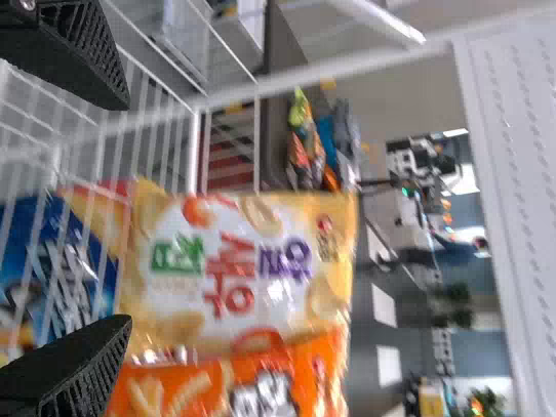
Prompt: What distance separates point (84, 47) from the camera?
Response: 0.123 metres

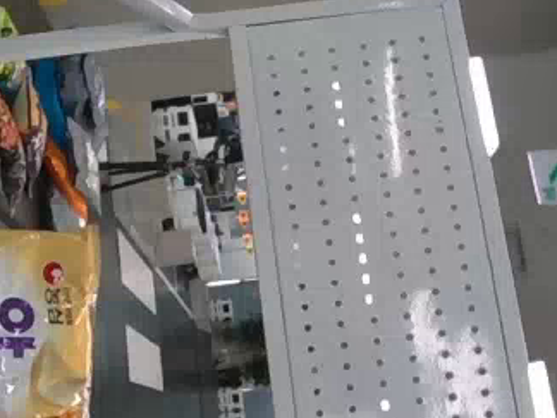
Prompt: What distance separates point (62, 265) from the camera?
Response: 0.507 metres

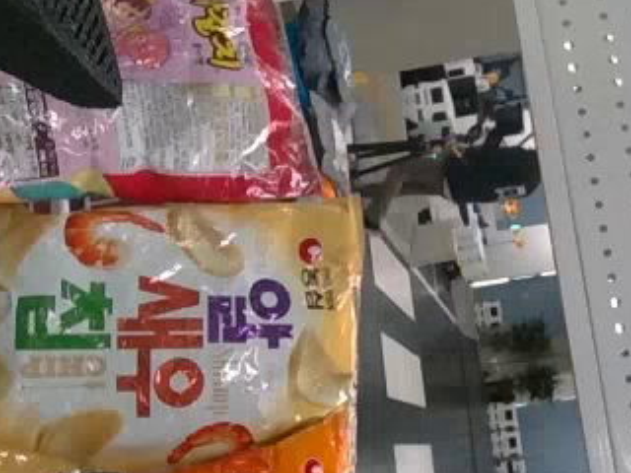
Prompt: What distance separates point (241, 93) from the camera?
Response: 0.517 metres

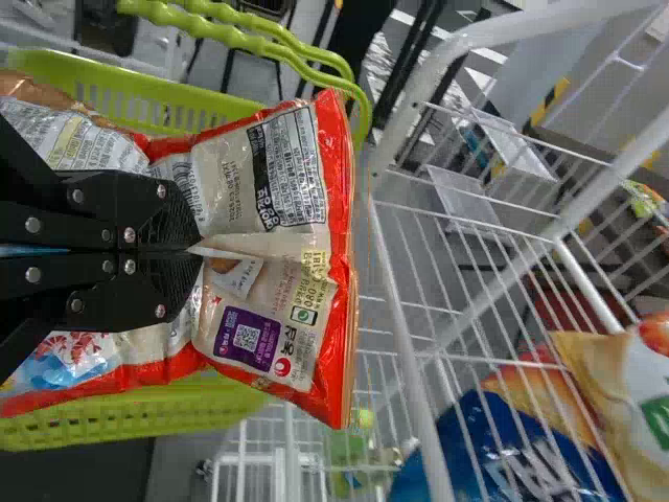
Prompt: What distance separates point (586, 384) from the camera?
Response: 0.313 metres

